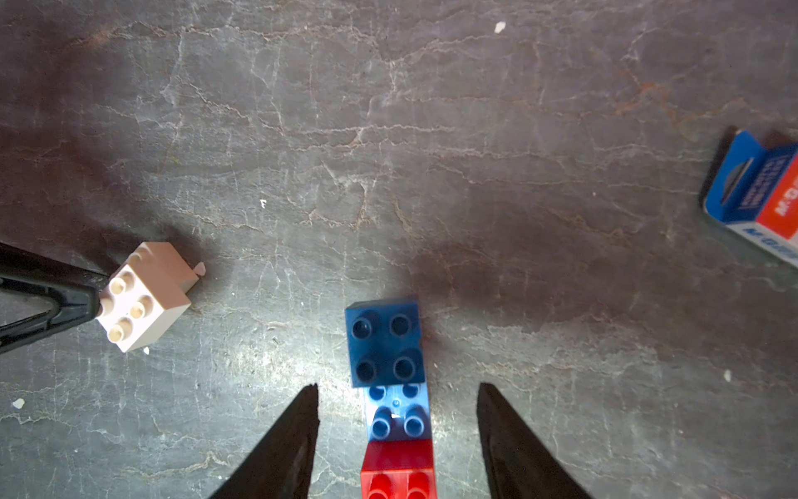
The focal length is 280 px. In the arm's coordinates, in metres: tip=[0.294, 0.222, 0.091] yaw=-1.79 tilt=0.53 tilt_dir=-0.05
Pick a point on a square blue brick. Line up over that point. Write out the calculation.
Square blue brick: at (384, 342)
Going straight down, the gripper lands at: (400, 380)
Error right in the picture ≈ -0.007 m
Error up in the picture ≈ 0.014 m
Picture right, in the arm's axes = (cos(yaw), sin(yaw)) = (cos(-1.79), sin(-1.79)) = (-0.217, -0.976)
Picture up, in the arm's axes = (-sin(yaw), cos(yaw)) = (0.976, -0.217)
Move = error right * picture right + error up * picture up = -0.007 * (-0.217, -0.976) + 0.014 * (0.976, -0.217) = (0.015, 0.004) m
Goal = tip + move = (0.294, 0.222) + (0.015, 0.004) = (0.309, 0.226) m
Distance to move = sqrt(0.015^2 + 0.004^2) = 0.016 m
Lined up before the move (within 0.02 m)? 0.016 < 0.02, so yes
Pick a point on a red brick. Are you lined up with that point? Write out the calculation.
Red brick: at (396, 471)
Going straight down, the gripper lands at: (400, 380)
Error right in the picture ≈ -0.001 m
Error up in the picture ≈ -0.036 m
Picture right, in the arm's axes = (cos(yaw), sin(yaw)) = (cos(-1.79), sin(-1.79)) = (-0.217, -0.976)
Picture up, in the arm's axes = (-sin(yaw), cos(yaw)) = (0.976, -0.217)
Move = error right * picture right + error up * picture up = -0.001 * (-0.217, -0.976) + (-0.036) * (0.976, -0.217) = (-0.035, 0.009) m
Goal = tip + move = (0.294, 0.222) + (-0.035, 0.009) = (0.259, 0.231) m
Distance to move = sqrt((-0.035)^2 + 0.009^2) = 0.036 m
Lined up (within 0.02 m)? 0.036 >= 0.02, so no
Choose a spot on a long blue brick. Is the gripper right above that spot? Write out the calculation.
Long blue brick: at (396, 416)
Going straight down, the gripper lands at: (400, 380)
Error right in the picture ≈ -0.003 m
Error up in the picture ≈ -0.023 m
Picture right, in the arm's axes = (cos(yaw), sin(yaw)) = (cos(-1.79), sin(-1.79)) = (-0.217, -0.976)
Picture up, in the arm's axes = (-sin(yaw), cos(yaw)) = (0.976, -0.217)
Move = error right * picture right + error up * picture up = -0.003 * (-0.217, -0.976) + (-0.023) * (0.976, -0.217) = (-0.022, 0.008) m
Goal = tip + move = (0.294, 0.222) + (-0.022, 0.008) = (0.272, 0.230) m
Distance to move = sqrt((-0.022)^2 + 0.008^2) = 0.023 m
Lined up (within 0.02 m)? 0.023 >= 0.02, so no
